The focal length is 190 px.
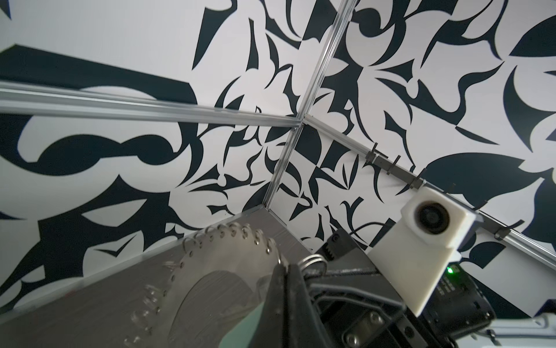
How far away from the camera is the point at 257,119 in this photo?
2.013 ft

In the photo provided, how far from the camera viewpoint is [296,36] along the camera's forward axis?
592mm

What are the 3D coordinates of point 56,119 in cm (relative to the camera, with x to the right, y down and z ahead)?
(-36.5, -7.0, 31.0)

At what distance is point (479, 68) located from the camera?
1.721 feet

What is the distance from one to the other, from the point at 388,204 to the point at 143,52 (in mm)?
772

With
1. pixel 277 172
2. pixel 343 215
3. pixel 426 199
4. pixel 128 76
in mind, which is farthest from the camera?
pixel 277 172

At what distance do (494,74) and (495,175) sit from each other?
0.832ft

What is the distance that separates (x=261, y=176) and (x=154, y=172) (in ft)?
1.44

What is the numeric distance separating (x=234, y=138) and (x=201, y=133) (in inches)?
4.73

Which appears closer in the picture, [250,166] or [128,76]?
[128,76]

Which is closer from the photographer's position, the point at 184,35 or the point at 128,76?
the point at 128,76

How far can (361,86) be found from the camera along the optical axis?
27.38 inches

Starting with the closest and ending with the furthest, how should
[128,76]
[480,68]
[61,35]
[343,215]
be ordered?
[61,35] → [128,76] → [480,68] → [343,215]

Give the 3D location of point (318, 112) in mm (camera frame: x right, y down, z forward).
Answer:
(139, -207, 796)

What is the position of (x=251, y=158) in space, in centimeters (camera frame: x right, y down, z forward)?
(-12.7, -3.0, 74.6)

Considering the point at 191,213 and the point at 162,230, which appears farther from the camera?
the point at 191,213

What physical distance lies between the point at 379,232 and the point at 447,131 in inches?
14.81

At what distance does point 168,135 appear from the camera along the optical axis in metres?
0.46

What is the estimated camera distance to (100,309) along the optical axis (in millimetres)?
422

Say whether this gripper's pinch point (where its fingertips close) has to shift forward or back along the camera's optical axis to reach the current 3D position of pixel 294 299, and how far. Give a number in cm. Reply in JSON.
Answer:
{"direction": "back", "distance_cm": 2.3}

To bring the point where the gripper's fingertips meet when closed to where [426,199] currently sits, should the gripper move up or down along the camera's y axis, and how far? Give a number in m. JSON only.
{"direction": "up", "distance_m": 0.027}

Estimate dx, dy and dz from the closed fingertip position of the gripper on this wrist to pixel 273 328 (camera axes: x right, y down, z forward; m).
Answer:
(-0.003, -0.004, -0.034)

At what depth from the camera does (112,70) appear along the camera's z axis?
12.86 inches

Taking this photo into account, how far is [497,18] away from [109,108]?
90.2 centimetres

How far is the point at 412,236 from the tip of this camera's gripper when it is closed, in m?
0.11

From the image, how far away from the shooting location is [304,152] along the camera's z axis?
2.802ft

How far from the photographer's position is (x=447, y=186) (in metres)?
0.59
